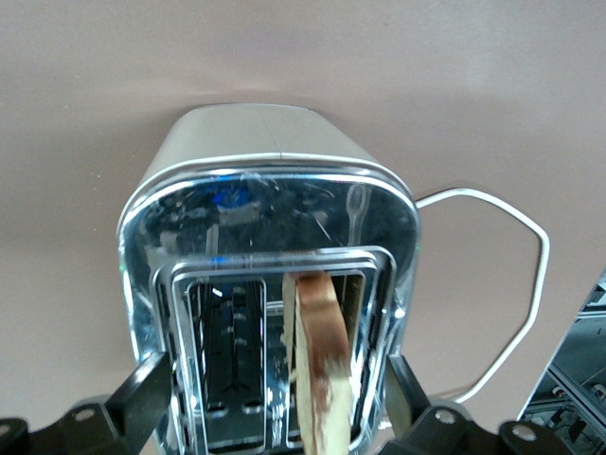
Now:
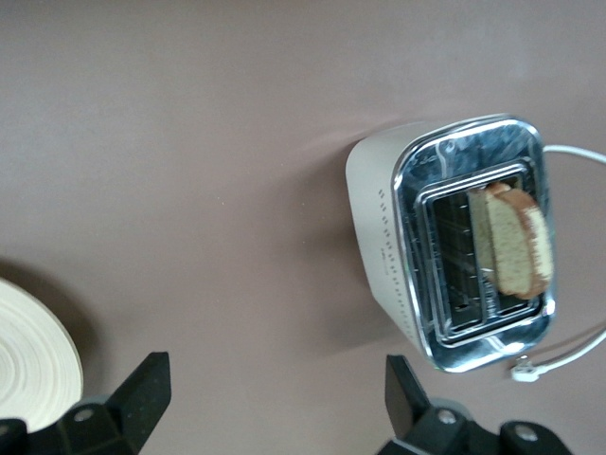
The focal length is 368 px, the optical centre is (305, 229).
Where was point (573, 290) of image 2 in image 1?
[442, 353]
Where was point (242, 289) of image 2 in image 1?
out of view
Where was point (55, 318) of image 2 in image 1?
out of view
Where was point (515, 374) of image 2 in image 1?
hidden
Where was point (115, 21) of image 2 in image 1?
out of view
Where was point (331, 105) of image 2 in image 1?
[166, 34]
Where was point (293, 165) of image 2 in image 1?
[85, 113]
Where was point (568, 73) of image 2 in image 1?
[531, 101]
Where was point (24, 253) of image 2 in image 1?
out of view
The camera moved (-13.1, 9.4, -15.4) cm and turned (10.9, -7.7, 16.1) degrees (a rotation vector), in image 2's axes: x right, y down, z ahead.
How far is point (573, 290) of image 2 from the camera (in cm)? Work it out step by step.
Same point in image 1: (442, 353)
Lens distortion: small
Without the rotation = (442, 353) rotated by (-10.9, 7.7, -16.1) degrees = (560, 390)
Disparity in y = 390 - 290 = 100 px
Pixels from centre = 390 - 229 = 161 px
Depth = (focal length · move down - pixels from centre · move ahead) / disparity = (368 · 9.4 - 161 · (-15.4)) / 100 = (3459.2 - (-2479.4)) / 100 = 5938.6 / 100 = 59.4 cm
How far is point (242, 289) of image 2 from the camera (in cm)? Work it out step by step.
Same point in image 1: out of view, so can't triangulate
Depth by eye ≈ 50.3 cm
